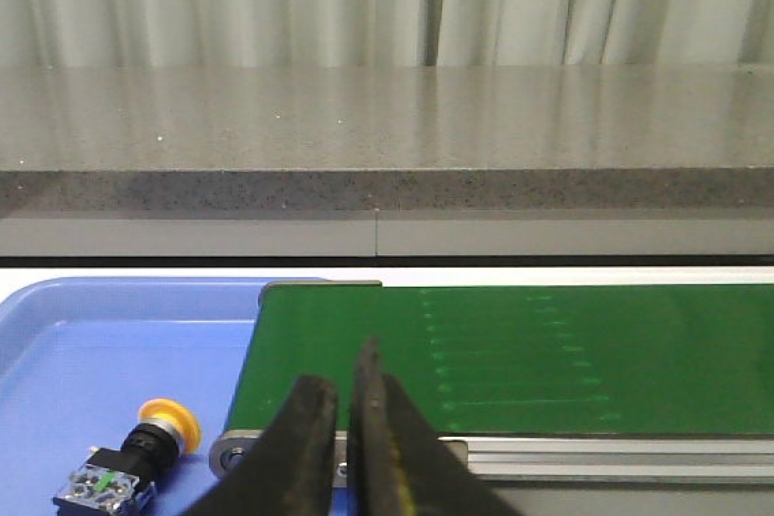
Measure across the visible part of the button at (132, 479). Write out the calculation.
Physical size ~ 4.1 cm
Opposite edges: (92, 449), (155, 496)
Apparent size = sqrt((155 - 92)**2 + (496 - 449)**2) = 79 px
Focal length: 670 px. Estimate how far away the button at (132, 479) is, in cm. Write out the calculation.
Distance from the camera = focal length * physical size / apparent size = 670 * 4.1 / 79 = 34.8 cm
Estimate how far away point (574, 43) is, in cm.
109.0
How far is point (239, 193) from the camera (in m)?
0.599
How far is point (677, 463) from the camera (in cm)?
30.1
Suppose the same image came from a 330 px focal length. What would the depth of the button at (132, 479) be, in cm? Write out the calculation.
Distance from the camera = focal length * physical size / apparent size = 330 * 4.1 / 79 = 17.1 cm
